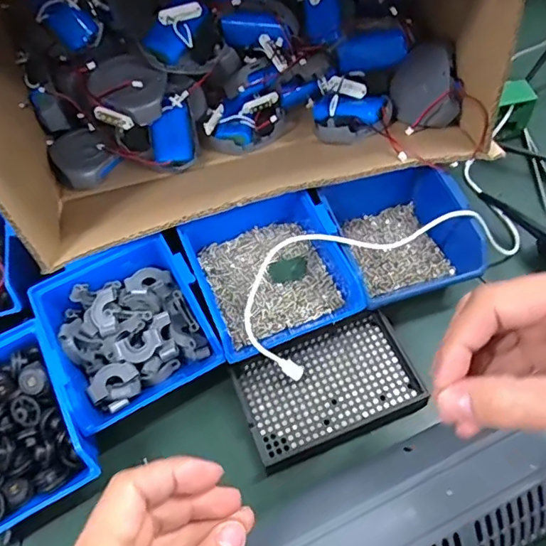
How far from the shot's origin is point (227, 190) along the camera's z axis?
497 mm

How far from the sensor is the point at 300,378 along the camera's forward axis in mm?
403

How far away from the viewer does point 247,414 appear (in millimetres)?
392

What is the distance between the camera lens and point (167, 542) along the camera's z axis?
0.850 feet

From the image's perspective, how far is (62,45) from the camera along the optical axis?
514 millimetres

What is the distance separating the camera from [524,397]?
22.1cm

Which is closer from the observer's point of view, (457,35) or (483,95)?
(483,95)

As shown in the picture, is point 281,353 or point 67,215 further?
point 67,215

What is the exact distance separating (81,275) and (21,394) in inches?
4.14

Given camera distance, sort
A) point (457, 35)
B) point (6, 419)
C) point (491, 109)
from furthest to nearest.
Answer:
point (457, 35) > point (491, 109) > point (6, 419)

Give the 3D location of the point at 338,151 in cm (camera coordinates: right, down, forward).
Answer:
(6.4, -11.9, 49.7)

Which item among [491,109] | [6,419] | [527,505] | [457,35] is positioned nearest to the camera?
[527,505]

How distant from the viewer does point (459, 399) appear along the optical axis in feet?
0.796

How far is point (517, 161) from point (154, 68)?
1.253 feet

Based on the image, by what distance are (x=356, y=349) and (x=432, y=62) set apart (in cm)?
27.5

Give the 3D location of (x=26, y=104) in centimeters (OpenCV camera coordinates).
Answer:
(-24.4, -16.7, 50.6)

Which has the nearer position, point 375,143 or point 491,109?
point 491,109

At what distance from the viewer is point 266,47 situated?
49.4 cm

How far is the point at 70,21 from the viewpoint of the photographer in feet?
1.633

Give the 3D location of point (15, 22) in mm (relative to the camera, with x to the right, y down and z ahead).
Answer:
(-255, -248, 505)

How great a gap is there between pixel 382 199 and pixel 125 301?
0.858 ft

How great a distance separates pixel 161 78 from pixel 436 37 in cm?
27.8

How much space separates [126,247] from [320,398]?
0.204 m
